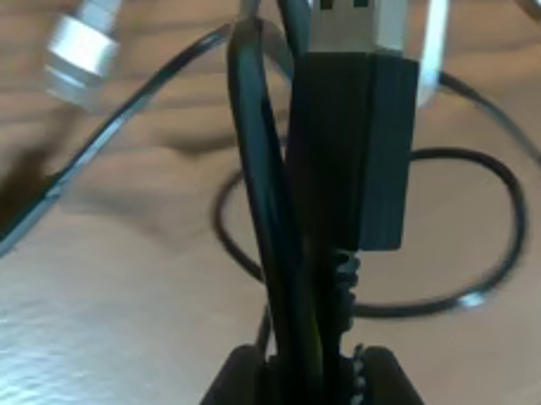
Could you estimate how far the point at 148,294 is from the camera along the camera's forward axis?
0.29 m

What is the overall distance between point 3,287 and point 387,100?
210 mm

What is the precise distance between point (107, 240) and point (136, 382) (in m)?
0.06

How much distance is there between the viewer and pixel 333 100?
9.2 cm

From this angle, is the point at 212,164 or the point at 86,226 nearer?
the point at 86,226

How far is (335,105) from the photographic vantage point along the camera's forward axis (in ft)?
0.30

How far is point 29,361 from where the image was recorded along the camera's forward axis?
0.28 metres

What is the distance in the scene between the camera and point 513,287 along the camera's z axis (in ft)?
1.29

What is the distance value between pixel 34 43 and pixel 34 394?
0.12m

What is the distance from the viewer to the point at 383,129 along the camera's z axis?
91 millimetres

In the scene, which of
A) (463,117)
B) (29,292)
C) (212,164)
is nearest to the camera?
(29,292)

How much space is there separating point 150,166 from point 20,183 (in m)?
0.05

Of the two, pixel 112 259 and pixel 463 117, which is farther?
pixel 463 117

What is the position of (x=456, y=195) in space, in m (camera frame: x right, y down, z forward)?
(0.089, -0.004, 0.364)

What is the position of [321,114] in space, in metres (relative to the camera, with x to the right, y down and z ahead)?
(0.006, -0.011, 0.093)

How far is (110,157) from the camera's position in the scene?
279 mm

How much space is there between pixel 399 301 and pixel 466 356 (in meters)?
0.05

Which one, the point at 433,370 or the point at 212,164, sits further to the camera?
the point at 433,370

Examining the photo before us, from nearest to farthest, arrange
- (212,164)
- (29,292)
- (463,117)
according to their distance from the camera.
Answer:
(29,292) < (212,164) < (463,117)

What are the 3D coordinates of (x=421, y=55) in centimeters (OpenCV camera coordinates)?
(6.8, -6.7, 34.2)

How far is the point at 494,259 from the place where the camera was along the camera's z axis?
382 mm

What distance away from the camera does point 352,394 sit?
0.09 meters

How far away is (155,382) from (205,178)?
7.9 cm
